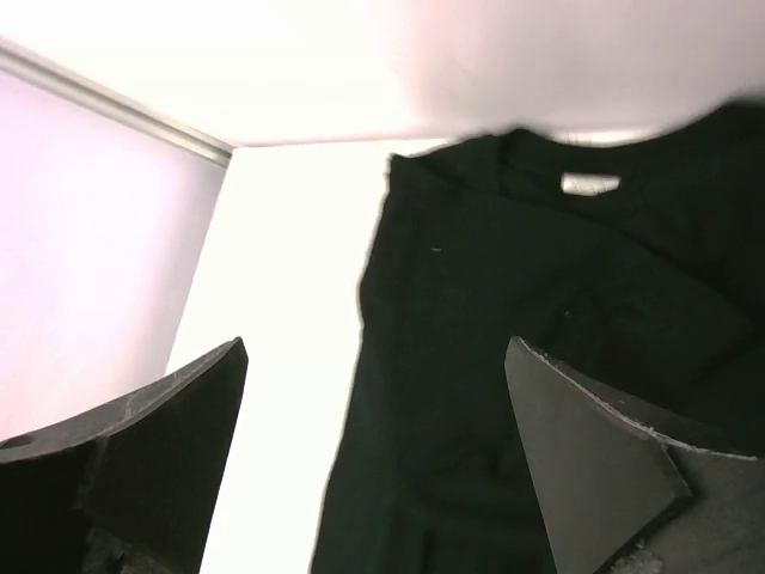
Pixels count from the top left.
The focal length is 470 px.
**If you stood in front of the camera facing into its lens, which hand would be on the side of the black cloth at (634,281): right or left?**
left

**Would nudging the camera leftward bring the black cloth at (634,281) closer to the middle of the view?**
no

